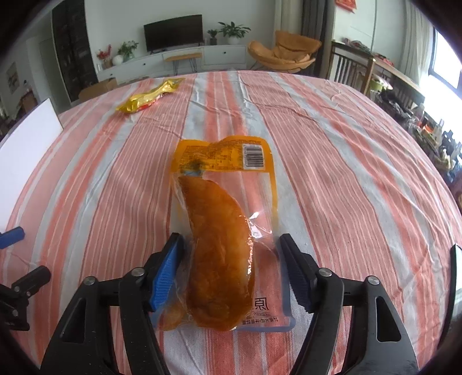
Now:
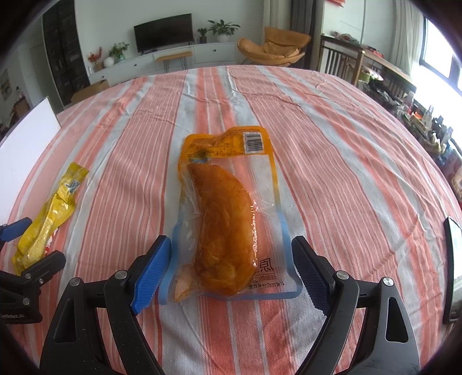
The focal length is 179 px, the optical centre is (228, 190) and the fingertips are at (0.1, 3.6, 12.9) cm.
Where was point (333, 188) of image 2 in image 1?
[350, 222]
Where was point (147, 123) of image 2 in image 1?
[152, 133]
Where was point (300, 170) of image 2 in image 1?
[317, 201]
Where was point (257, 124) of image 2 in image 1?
[262, 137]
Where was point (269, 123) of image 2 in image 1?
[285, 141]
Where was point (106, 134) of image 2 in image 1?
[108, 143]
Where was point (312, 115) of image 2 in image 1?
[329, 132]
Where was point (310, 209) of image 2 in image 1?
[326, 247]
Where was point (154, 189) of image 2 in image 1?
[156, 213]
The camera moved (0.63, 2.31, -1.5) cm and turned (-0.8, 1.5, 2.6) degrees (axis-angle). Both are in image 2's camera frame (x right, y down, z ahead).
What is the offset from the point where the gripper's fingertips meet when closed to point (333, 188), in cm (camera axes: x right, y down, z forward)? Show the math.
Same point in image 1: (350, 222)
Lens distortion: too large to triangulate
Estimated depth ≈ 14.7 cm
Right of the camera ≈ 9.9 cm
Down from the camera ≈ -0.2 cm
From the fingertips = (right, down, depth) − fingertips = (9.9, -0.2, 14.7) − (0.1, 3.6, 12.9) = (9.8, -3.8, 1.8) cm
Would closing now pinch that exact spot? no
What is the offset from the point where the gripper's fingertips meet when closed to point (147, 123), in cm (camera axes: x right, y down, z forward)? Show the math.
Same point in image 1: (152, 133)
Lens distortion: too large to triangulate
Estimated depth ≈ 22.4 cm
Right of the camera ≈ -11.5 cm
Down from the camera ≈ -9.7 cm
From the fingertips = (right, down, depth) − fingertips = (-11.5, -9.7, 22.4) − (0.1, 3.6, 12.9) = (-11.6, -13.3, 9.5) cm
Would closing now pinch that exact spot? no
